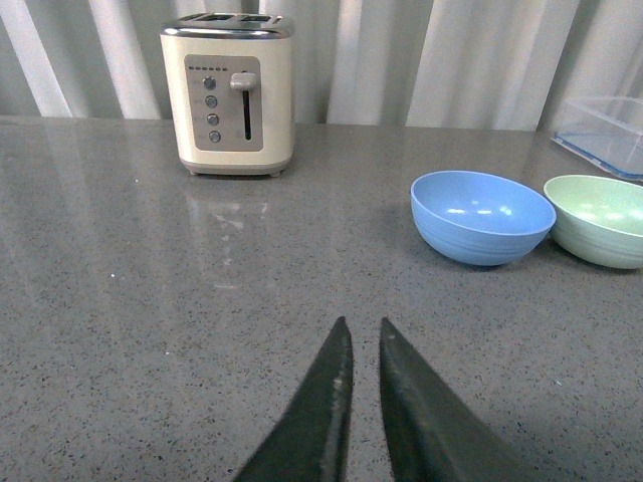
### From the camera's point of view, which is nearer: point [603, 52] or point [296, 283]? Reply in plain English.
Closer: point [296, 283]

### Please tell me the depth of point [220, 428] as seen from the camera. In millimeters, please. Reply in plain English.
Looks like 236mm.

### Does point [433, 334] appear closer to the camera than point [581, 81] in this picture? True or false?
true

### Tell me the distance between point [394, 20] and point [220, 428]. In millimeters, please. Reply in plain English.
They're about 690mm apart.

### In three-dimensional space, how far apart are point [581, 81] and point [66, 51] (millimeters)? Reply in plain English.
Just about 939mm.

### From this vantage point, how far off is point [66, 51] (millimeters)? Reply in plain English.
Somewhere near 705mm.

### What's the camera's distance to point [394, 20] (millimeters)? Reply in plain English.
It's roughly 681mm from the lens.

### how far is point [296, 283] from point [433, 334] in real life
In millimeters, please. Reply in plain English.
They're about 123mm apart.

